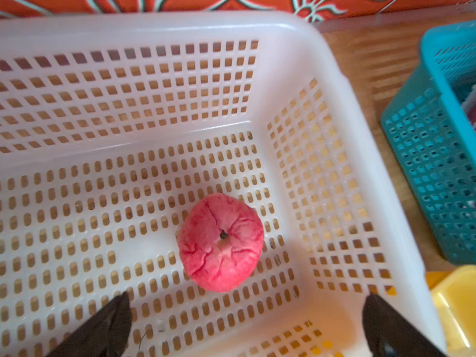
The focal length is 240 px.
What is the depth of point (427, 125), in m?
0.245
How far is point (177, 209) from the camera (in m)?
0.226
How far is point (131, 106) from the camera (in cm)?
20.2
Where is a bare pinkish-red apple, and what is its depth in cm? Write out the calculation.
Pixel: (221, 239)
Endpoints: (184, 224), (256, 264)
Apparent span = √((256 - 184)² + (264 - 224)²) = 82 px
Real span ≈ 5.9 cm
Distance = focal length · real span / apparent span = 240 · 5.9 / 82 = 17.3 cm
